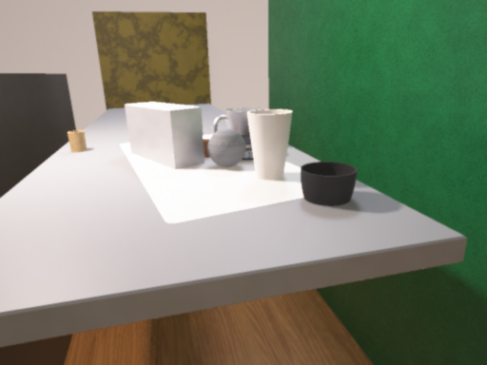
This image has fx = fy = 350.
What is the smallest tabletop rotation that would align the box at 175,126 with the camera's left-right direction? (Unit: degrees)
49

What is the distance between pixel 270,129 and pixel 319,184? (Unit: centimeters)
12

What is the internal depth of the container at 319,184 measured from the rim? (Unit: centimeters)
4

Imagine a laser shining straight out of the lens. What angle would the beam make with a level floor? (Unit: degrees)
18

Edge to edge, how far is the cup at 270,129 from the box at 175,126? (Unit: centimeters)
11

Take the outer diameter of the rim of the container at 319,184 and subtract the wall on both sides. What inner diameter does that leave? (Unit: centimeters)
7

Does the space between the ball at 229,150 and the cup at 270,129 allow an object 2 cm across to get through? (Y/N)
Y

